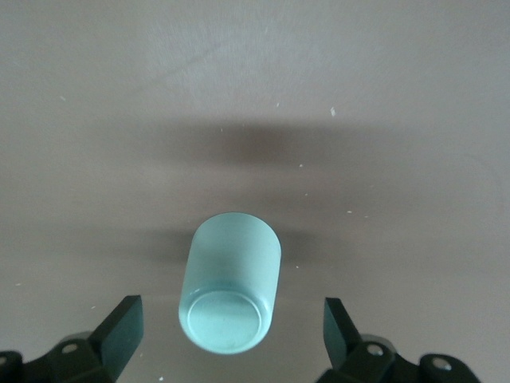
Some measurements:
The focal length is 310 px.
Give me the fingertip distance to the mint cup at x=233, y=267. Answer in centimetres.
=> About 2 cm.
